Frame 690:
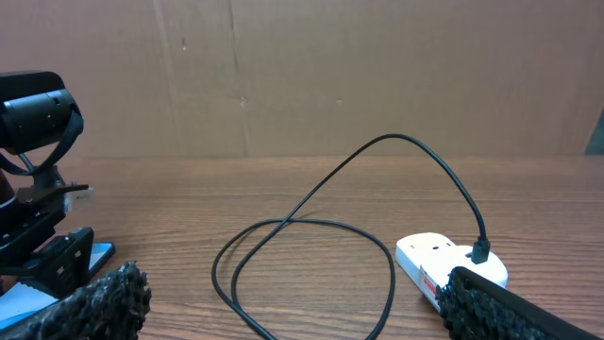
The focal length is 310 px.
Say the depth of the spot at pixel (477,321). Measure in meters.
Roughly 0.080m
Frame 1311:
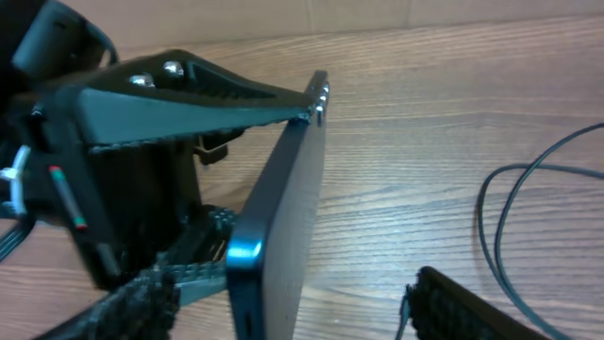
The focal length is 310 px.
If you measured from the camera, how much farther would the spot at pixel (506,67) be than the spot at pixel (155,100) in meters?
Roughly 0.309m
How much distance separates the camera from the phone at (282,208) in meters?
Roughly 0.078m
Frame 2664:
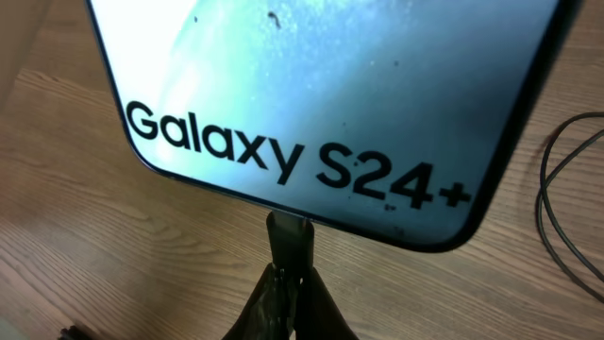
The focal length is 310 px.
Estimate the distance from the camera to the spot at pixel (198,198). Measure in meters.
Roughly 0.460m
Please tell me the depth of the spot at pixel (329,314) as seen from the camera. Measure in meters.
Roughly 0.063m
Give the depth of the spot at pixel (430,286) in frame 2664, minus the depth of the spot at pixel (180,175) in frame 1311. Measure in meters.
0.175m
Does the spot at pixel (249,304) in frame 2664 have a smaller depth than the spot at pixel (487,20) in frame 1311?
Yes
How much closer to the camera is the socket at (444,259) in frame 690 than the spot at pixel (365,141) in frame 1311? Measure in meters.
0.129m
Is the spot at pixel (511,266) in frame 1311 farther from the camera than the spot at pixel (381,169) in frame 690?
No
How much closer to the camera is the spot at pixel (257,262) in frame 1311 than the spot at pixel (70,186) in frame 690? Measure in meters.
0.267m
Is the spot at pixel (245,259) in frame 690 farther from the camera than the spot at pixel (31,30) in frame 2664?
No
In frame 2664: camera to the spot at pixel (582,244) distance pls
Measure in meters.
Roughly 0.314m
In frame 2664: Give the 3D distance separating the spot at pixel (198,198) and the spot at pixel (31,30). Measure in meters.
Roughly 0.585m
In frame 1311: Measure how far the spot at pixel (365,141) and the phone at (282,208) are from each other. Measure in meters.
Roughly 0.341m
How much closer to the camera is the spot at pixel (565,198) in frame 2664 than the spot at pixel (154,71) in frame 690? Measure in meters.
0.274m
